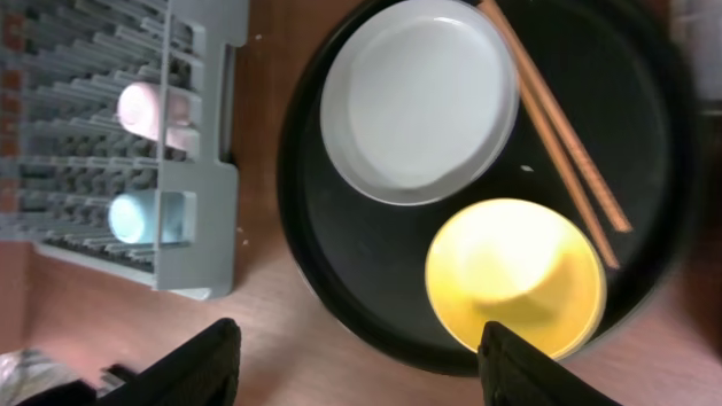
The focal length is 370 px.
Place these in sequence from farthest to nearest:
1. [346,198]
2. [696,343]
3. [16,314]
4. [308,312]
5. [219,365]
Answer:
1. [16,314]
2. [308,312]
3. [346,198]
4. [696,343]
5. [219,365]

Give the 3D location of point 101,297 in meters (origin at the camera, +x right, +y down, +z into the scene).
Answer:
(-0.450, 0.164, 0.637)

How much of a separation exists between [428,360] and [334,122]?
0.819ft

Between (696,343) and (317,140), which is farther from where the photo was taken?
(317,140)

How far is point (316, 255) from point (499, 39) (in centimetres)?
27.3

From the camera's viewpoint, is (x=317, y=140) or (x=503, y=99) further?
(x=317, y=140)

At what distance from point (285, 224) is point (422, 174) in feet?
0.529

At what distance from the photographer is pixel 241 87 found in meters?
0.476

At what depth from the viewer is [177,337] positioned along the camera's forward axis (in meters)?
0.535

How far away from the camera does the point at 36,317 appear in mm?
760

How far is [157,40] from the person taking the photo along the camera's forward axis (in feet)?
1.587

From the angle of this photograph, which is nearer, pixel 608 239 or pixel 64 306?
pixel 608 239

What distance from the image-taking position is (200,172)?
43.0cm

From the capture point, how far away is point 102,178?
594 mm

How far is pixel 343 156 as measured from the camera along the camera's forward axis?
0.382m

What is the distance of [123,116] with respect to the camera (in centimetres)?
41.3

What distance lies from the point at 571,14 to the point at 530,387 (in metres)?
0.322

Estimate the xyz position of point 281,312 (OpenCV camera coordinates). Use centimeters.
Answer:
(-9.4, 13.0, 44.1)

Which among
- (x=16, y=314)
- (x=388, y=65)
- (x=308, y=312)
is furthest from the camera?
(x=16, y=314)

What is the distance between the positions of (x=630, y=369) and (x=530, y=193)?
149 mm

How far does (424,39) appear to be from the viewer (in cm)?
35.1

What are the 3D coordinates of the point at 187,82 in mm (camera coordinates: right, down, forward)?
(-199, -139, 424)

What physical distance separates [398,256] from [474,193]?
0.095m
